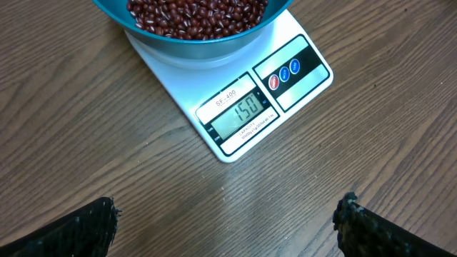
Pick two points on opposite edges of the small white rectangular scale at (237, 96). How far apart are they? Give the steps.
True size ~ 15.1 cm
Edge pixels: (175, 101), (290, 14)
Size in pixels = sqrt((290 - 175)**2 + (101 - 14)**2) = 144 px
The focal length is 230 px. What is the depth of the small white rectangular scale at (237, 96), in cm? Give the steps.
Distance from the camera = focal length * true size / size in pixels = 230 * 15.1 / 144 = 24.1 cm
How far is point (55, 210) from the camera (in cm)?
21.3
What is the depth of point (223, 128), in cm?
22.3
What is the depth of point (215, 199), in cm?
22.8
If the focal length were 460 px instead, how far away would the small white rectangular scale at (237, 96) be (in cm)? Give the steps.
Distance from the camera = focal length * true size / size in pixels = 460 * 15.1 / 144 = 48.2 cm
